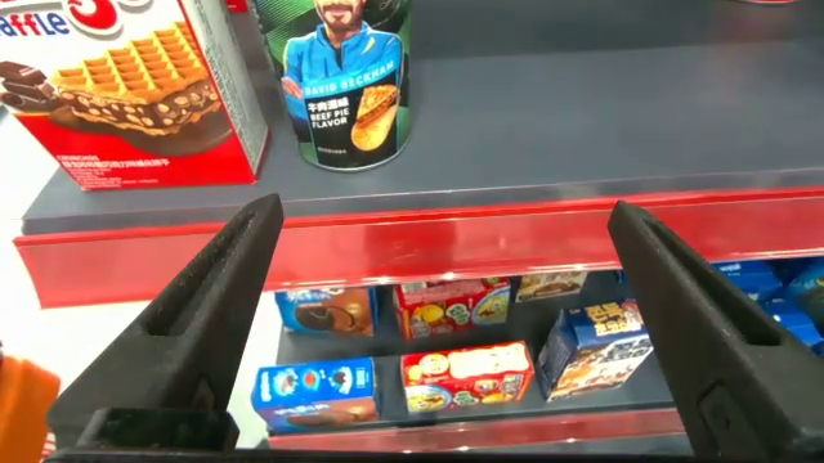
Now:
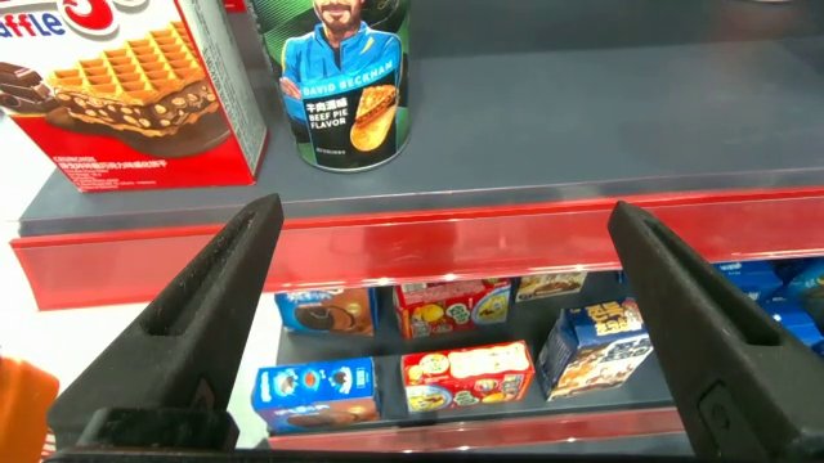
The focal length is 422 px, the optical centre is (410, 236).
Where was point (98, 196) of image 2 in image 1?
[100, 194]
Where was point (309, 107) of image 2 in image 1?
[311, 106]
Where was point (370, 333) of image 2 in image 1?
[370, 333]
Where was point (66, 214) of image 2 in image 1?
[69, 212]
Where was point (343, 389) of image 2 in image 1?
[342, 388]
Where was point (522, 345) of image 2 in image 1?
[521, 345]
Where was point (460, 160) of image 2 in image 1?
[460, 159]
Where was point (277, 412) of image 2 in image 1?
[277, 411]
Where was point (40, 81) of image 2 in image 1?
[44, 80]
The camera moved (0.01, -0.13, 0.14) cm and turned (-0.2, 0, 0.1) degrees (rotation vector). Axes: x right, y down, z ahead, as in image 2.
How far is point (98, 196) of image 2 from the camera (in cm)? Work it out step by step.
Match in image 1: (100, 194)
Lens distortion: small
Corrected for the turn = (100, 194) rotated by (0.2, 0, -0.1) degrees = (100, 193)
Disparity in y = 193 − 196 = -3 px, too small to triangulate
Estimated depth ≈ 22.2 cm
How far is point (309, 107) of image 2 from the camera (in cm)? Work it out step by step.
Match in image 1: (311, 106)
Lens distortion: small
Corrected for the turn = (311, 106) rotated by (0.2, 0, -0.1) degrees = (311, 105)
Disparity in x = 311 − 309 = 2 px, too small to triangulate
Estimated depth ≈ 20.2 cm
